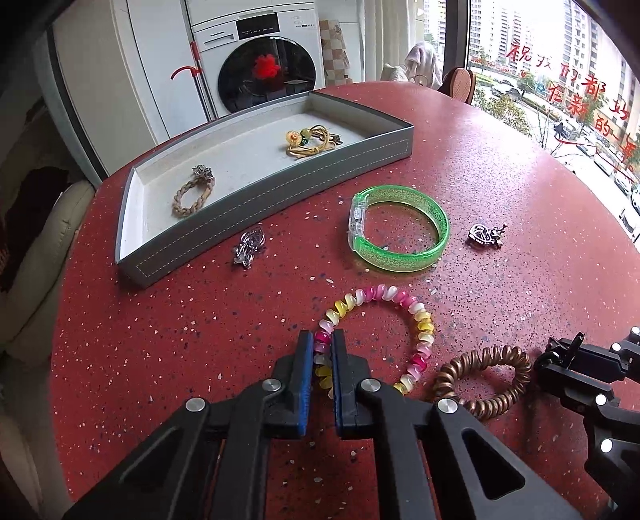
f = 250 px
- From this vantage point, how far off is pixel 127,340? Roughly is fine.
- about 14 cm
- How far is pixel 326,204 from where the picture was taken? Roughly is fine.
- about 20 cm
- Where along the depth axis is pixel 337,271, counting from the camera? Roughly is fine.
- about 16 cm
- Please compare pixel 202,141 and pixel 337,163 and say which is nearer to the camera.
- pixel 337,163
- does pixel 323,391 sit closer to the lens than pixel 253,200 does
- yep
